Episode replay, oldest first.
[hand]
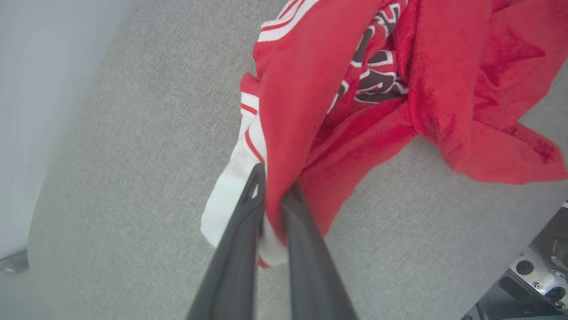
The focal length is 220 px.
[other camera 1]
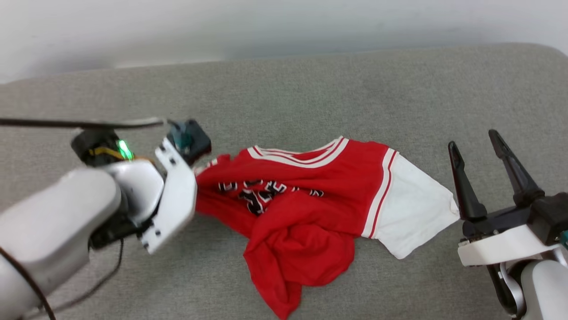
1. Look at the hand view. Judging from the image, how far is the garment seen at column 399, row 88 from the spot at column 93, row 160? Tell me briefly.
13.8 inches or so.
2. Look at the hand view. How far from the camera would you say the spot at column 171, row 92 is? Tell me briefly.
The camera is 9.2 inches from the spot at column 171, row 92.
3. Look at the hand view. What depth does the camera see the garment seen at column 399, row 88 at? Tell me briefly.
6.0 inches or so.
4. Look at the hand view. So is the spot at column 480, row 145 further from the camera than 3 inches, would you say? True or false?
true
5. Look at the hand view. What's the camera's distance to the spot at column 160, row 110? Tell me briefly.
It's about 9.4 inches away.
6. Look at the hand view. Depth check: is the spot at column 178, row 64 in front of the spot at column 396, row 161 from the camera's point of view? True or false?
false
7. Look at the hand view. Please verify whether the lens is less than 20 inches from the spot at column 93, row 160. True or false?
true
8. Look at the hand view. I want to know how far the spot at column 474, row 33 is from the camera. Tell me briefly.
Roughly 4.9 inches.
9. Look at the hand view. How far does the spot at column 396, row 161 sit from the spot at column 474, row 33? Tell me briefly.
Around 4.0 inches.
